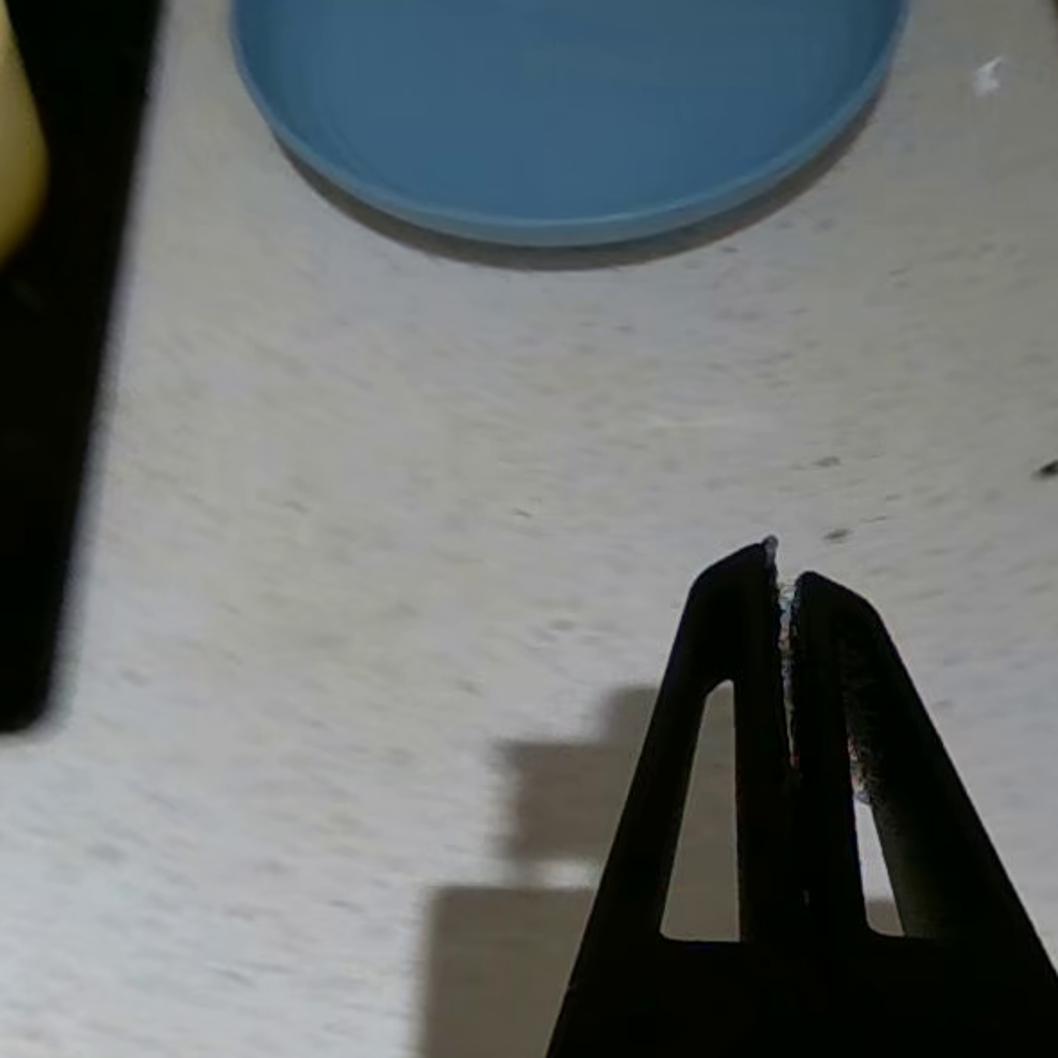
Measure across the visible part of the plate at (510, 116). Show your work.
True size ~ 16.9 cm
Edge pixels: (262, 116), (865, 116)
Size in the image = 865 - 262 = 603 px
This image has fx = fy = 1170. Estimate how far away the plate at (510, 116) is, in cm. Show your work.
Depth = focal length * true size / size in the image = 1170 * 16.9 / 603 = 32.8 cm
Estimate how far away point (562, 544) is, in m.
0.297
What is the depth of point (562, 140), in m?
0.345
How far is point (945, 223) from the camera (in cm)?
33.4
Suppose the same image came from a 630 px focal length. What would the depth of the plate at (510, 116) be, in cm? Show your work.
Depth = focal length * true size / size in the image = 630 * 16.9 / 603 = 17.7 cm
